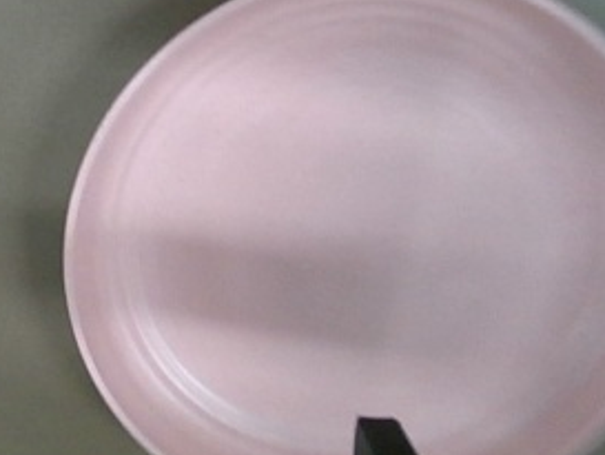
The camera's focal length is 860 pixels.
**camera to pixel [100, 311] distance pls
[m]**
The camera is 0.292 m from pixel [100, 311].

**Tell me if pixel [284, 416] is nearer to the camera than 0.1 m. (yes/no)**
No.

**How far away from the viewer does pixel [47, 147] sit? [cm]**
28.2 cm, roughly.

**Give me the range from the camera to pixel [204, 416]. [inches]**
Maybe 12.6 in.

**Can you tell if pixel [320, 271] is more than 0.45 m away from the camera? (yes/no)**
No.

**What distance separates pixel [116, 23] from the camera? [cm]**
I'd estimate 26.9 cm.

